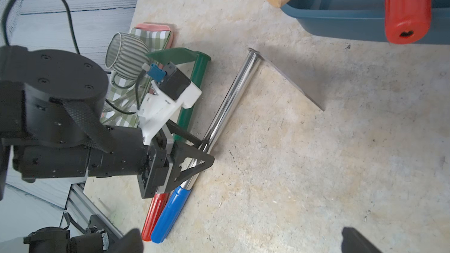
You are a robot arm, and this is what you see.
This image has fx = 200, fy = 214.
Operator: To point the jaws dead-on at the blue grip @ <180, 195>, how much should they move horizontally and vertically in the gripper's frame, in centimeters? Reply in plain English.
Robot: The sideways and vertical offset from the gripper's axis to the blue grip @ <180, 195> is 10.4 centimeters to the left and 16.5 centimeters down.
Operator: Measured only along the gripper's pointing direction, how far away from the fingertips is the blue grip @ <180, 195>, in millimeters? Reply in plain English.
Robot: The remaining forward travel before the fingers are even with the blue grip @ <180, 195> is 176 millimeters.
